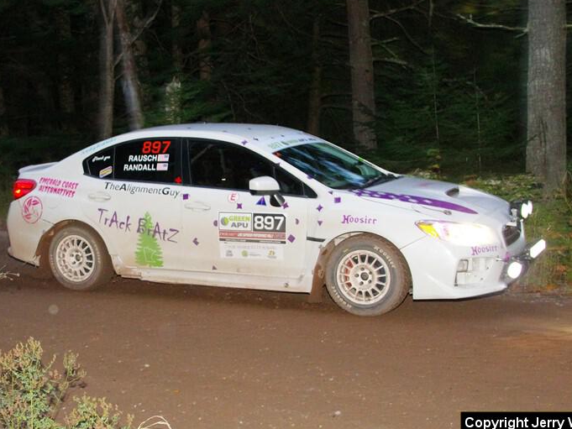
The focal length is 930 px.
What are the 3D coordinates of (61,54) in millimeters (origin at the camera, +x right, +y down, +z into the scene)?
(-6421, -4595, 26526)

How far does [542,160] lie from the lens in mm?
13690

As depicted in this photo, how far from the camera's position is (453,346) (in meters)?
7.55

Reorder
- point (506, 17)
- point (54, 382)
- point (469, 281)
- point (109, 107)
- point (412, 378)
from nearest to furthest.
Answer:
point (54, 382)
point (412, 378)
point (469, 281)
point (109, 107)
point (506, 17)

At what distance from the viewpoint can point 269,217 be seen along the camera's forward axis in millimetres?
8804

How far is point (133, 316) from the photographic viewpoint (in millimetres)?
8871

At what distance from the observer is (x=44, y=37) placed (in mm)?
26122

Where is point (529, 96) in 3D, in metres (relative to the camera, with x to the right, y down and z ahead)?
(3.57, -1.74, 13.78)

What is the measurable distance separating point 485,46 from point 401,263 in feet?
58.2

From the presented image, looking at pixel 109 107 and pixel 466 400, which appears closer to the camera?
pixel 466 400

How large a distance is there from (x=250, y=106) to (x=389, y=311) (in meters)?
15.6

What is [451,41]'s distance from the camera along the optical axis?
24.9 metres

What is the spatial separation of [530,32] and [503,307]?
608cm

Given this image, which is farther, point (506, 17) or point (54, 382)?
point (506, 17)

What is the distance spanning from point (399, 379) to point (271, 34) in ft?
57.2

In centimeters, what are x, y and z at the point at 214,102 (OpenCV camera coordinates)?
(-167, -263, 2178)

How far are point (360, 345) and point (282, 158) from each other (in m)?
2.25

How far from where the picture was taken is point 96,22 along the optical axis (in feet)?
81.3

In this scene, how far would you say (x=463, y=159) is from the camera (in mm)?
15590

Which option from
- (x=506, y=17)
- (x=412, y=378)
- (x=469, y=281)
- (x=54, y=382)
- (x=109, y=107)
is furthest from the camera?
(x=506, y=17)

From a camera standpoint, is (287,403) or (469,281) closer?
(287,403)

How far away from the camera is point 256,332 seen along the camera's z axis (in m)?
8.18

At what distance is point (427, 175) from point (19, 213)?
17.4 ft
